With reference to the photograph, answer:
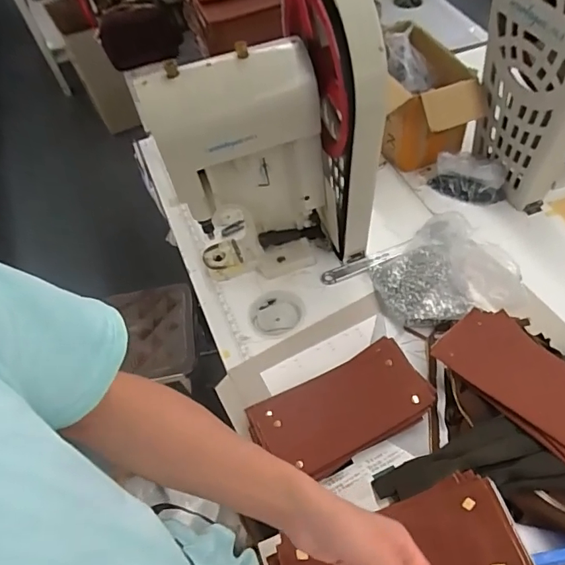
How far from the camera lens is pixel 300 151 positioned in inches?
30.84

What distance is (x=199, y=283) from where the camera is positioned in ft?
3.196

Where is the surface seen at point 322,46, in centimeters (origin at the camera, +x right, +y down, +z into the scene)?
(6.4, -34.7, 75.9)

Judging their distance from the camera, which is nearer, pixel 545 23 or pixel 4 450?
pixel 4 450

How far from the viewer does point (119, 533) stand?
0.301 metres

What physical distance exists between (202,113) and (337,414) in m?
0.470

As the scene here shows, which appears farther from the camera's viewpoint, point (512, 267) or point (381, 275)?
point (381, 275)

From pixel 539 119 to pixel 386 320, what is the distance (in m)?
0.446

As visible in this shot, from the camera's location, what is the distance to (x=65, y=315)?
355 mm

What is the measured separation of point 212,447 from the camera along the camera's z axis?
1.388ft

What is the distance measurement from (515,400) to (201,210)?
1.852 ft

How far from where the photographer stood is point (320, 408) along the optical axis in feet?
2.358

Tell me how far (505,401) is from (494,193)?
501 mm

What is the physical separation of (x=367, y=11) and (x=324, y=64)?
10.6 centimetres

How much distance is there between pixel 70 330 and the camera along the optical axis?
35.2cm

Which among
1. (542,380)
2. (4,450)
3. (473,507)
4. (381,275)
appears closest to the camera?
(4,450)

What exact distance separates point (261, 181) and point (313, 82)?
0.186 meters

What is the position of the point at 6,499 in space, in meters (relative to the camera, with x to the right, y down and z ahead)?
(-0.134, 0.107, 0.237)

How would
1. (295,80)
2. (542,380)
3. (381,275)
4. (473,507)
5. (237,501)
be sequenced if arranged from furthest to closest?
(381,275) → (295,80) → (542,380) → (473,507) → (237,501)

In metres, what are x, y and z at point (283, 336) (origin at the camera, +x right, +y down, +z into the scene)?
(0.004, 0.102, 0.862)

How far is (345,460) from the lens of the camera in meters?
0.679

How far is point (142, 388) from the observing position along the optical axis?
0.446 meters

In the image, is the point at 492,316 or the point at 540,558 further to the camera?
the point at 492,316
